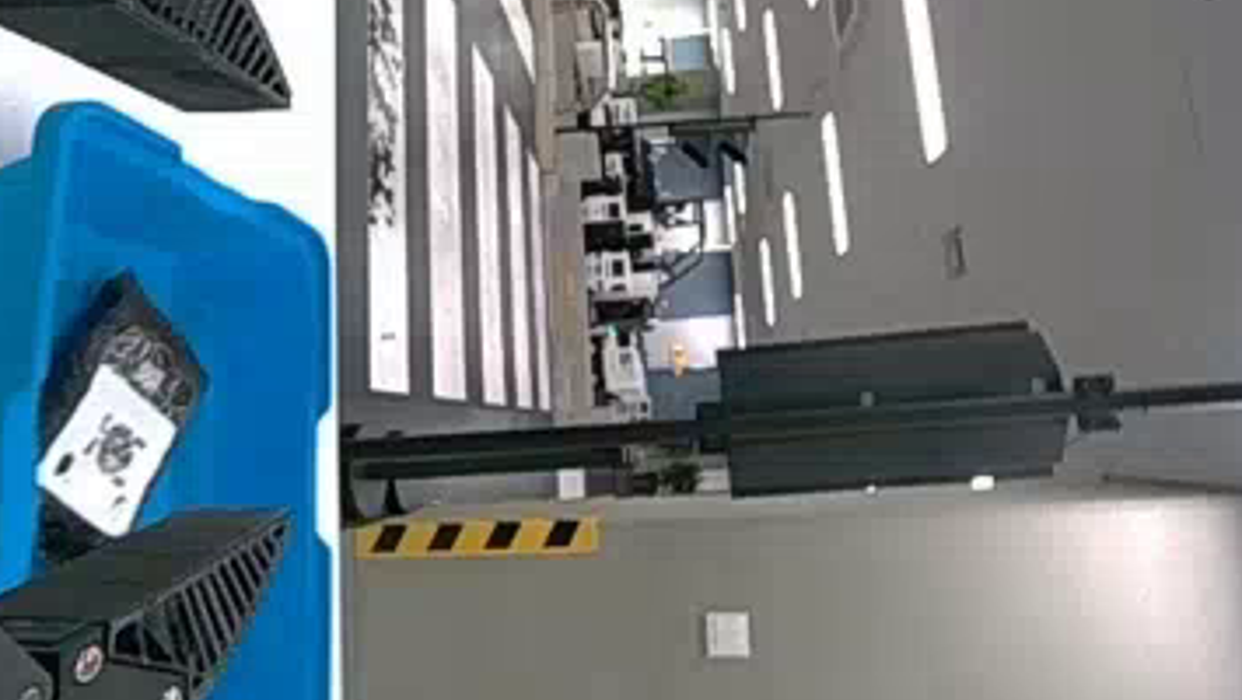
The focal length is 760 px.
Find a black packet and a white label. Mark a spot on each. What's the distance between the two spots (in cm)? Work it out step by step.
Black packet: pixel (124, 337), depth ≈ 37.7 cm
White label: pixel (103, 460), depth ≈ 35.0 cm
Difference across the image ≈ 5.6 cm
Depth difference = 37.7 - 35.0 = 2.7 cm
Total distance = √(difference across the image² + depth difference²) = √(5.6² + 2.7²) = 6.2 cm
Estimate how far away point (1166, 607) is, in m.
2.10
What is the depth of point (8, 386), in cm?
27.4
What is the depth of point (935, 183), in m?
4.49
